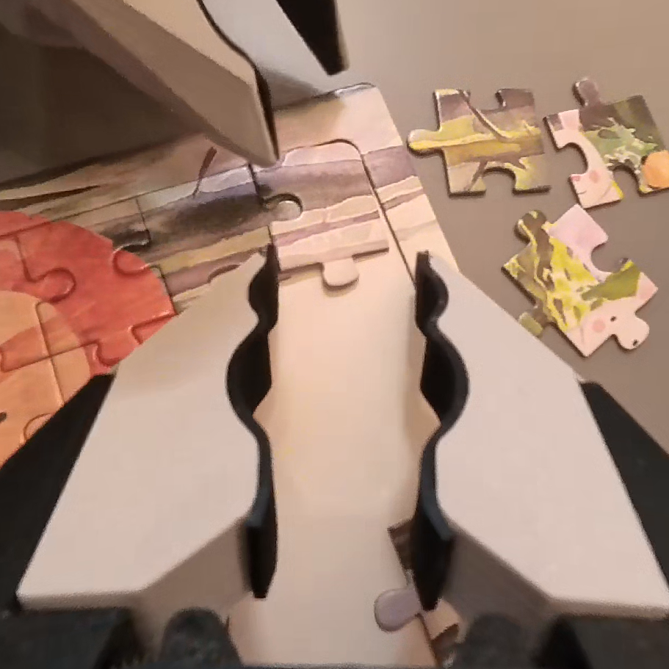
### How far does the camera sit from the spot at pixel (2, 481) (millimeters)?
About 78 millimeters

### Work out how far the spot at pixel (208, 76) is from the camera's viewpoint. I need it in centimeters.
About 12.2 centimeters

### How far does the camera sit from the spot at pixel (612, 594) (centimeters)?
About 6.4 centimeters

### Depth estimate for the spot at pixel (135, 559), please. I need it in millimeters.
About 68 millimeters

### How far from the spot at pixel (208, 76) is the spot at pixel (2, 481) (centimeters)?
About 8.7 centimeters

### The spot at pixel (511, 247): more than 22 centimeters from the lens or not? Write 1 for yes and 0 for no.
0

